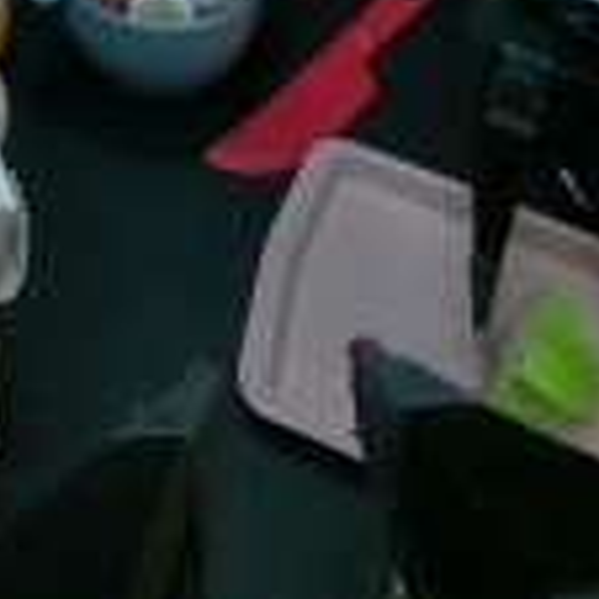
Input: Tell me the distance between the camera and the spot at pixel (x=251, y=119). Measure in cm. Round it.
Output: 43 centimeters
Input: Depth estimate for the red knife at (x=326, y=71), please. Measure in cm. Round it.
Output: 46 centimeters
Input: What distance separates the spot at pixel (x=124, y=320) from the camera in cm? Round it.
Output: 36 centimeters
Input: distance from camera to the spot at pixel (x=394, y=241) in cm? Round it.
Output: 40 centimeters
Input: Measure the spot at pixel (x=463, y=119) to the spot at pixel (x=124, y=320), straight line. Measure in cm. Round it.
Output: 21 centimeters
Input: What's the depth of the spot at pixel (x=559, y=198) in this frame in cm? Round it.
Output: 44 centimeters
Input: For this image, determine the depth of the spot at pixel (x=272, y=119). Measure in cm. Round it.
Output: 44 centimeters
